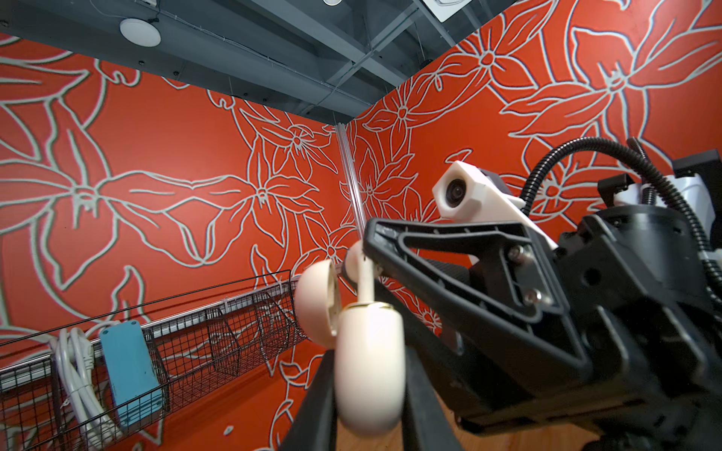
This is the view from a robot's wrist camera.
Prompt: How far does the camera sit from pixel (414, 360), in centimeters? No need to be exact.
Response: 8 cm

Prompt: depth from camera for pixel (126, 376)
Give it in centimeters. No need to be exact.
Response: 39 cm

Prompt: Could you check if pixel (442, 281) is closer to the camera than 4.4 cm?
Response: no

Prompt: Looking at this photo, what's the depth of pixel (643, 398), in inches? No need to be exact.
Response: 3 in

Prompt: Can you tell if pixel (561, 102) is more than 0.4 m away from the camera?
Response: yes

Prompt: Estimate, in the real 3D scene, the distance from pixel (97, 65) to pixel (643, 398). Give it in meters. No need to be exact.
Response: 0.87 m

